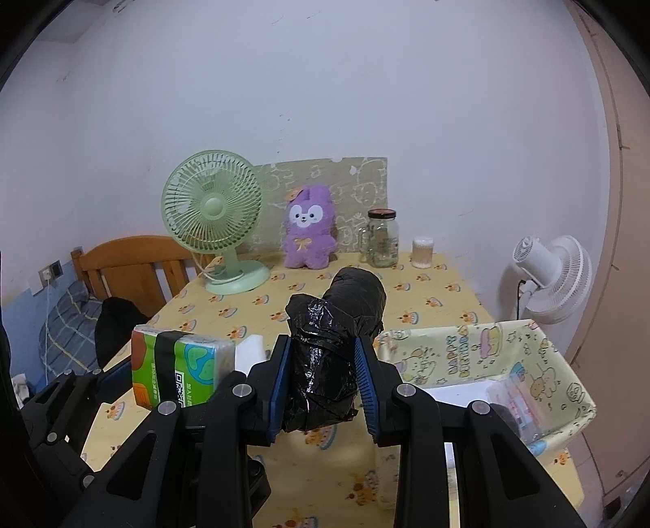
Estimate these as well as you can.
| the storage box seen at x=467, y=358 distance from viewpoint (millimetres) | 237 |
| the spot at x=435, y=231 distance from viewpoint (millimetres) | 686 |
| the spot at x=336, y=217 distance from viewpoint (millimetres) | 703 |
